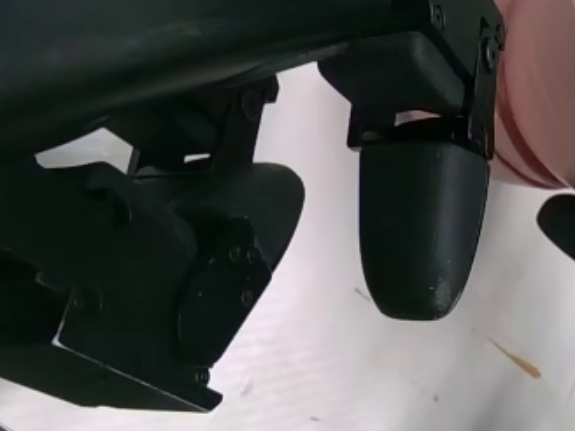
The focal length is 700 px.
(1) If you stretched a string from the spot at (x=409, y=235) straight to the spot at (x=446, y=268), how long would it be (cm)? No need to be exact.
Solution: About 1 cm
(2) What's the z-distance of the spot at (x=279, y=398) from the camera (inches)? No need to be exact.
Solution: About 11 in
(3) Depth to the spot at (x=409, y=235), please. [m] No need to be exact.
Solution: About 0.13 m
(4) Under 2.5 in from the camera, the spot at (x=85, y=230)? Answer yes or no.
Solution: No
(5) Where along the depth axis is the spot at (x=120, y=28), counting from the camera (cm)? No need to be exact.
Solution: About 7 cm
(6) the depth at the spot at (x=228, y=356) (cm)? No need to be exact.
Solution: About 26 cm
